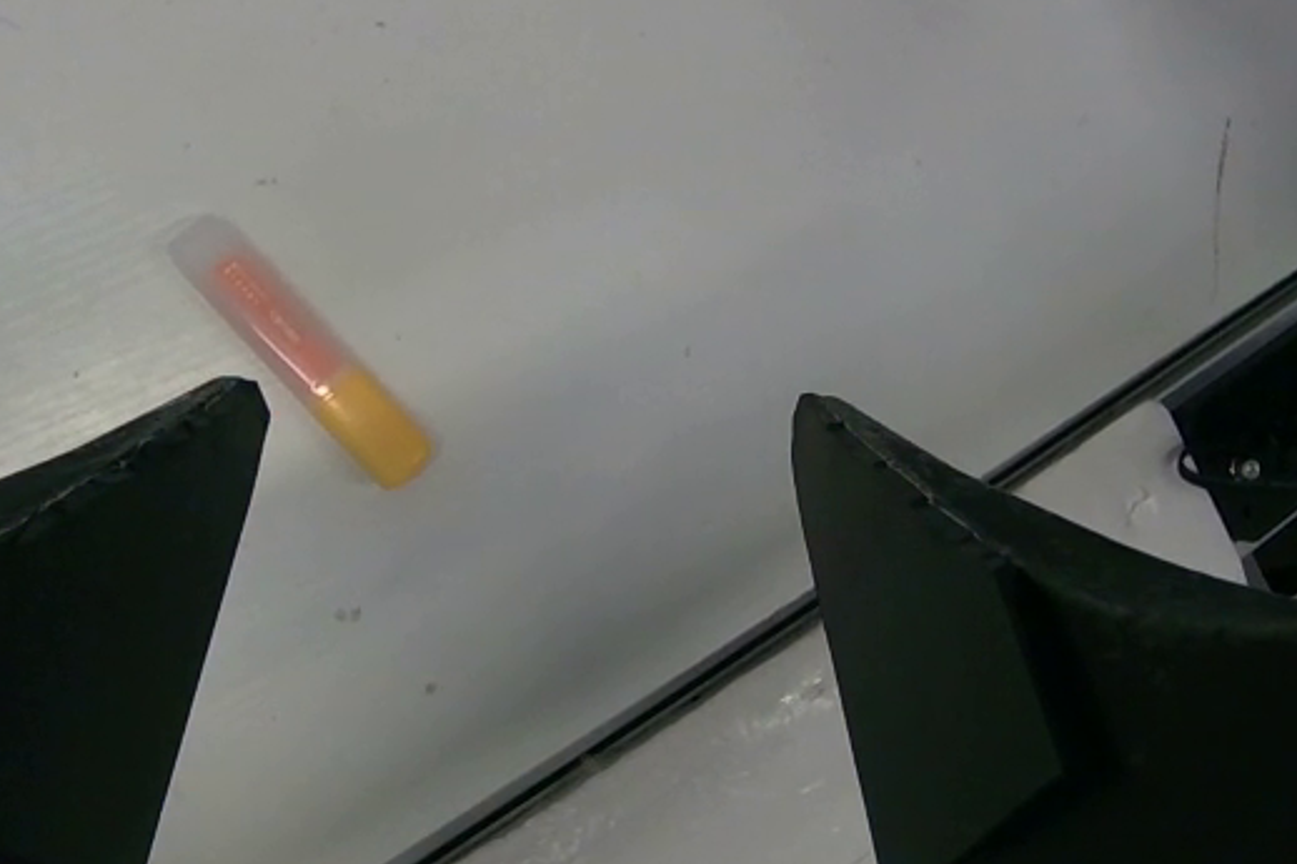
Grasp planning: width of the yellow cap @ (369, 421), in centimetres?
~2.4 cm
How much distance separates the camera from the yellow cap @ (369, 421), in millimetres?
~347 mm
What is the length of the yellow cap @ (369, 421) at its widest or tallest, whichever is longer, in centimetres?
~4.3 cm
